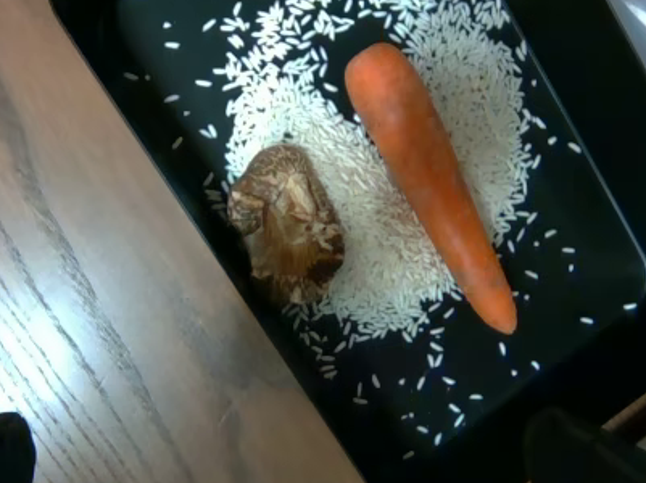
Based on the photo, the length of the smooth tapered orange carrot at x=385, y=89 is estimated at 13.5 cm.
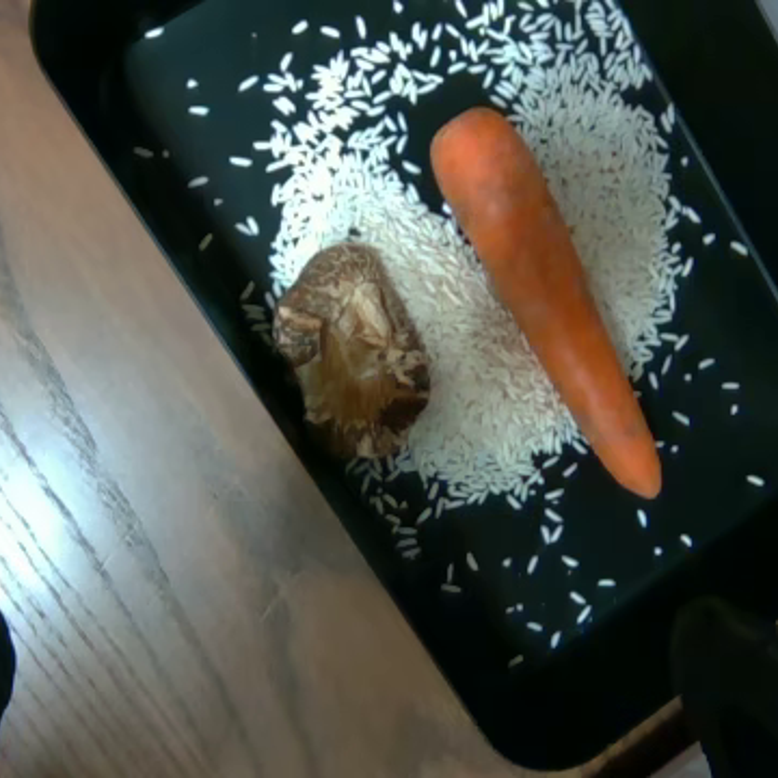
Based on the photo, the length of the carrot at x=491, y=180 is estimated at 13.6 cm.
